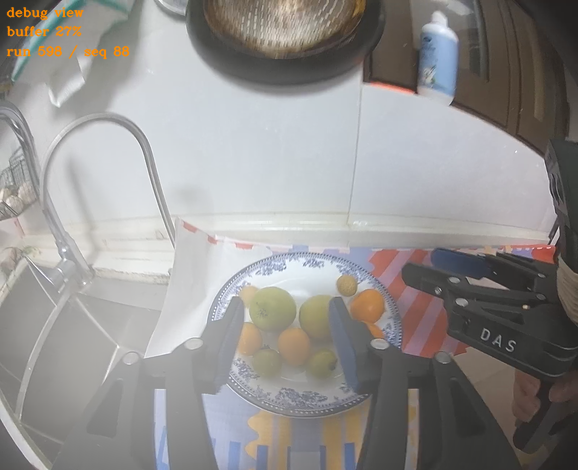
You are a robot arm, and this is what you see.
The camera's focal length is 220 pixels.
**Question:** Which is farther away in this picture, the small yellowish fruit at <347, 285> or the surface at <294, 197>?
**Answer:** surface at <294, 197>

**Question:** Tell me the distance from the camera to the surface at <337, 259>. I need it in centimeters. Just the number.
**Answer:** 31.5

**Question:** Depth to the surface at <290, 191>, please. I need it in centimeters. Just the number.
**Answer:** 30.3

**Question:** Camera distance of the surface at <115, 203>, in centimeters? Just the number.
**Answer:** 31.4

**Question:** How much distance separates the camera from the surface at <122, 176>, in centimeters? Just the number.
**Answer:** 28.2

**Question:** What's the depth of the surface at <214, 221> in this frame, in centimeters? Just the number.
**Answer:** 33.0

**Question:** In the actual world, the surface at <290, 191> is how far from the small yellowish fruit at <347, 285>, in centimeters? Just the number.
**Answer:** 14.8

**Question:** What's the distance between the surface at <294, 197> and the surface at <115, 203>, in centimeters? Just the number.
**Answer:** 32.4

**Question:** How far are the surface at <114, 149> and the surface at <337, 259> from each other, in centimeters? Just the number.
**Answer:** 39.3

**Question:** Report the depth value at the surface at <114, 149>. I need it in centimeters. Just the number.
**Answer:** 25.1

